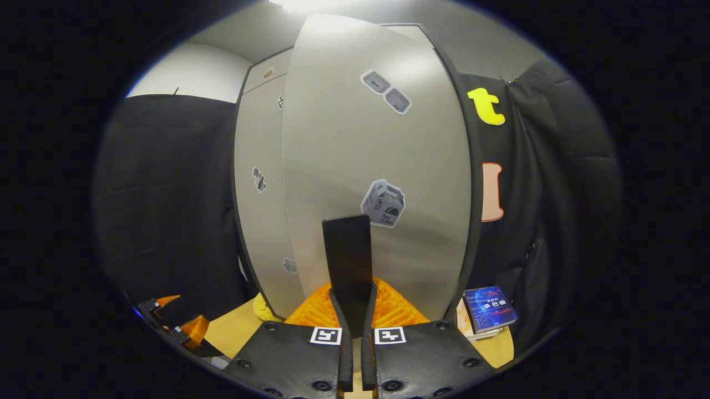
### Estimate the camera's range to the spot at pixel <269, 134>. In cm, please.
30.6

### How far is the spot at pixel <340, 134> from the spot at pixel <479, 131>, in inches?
36.9

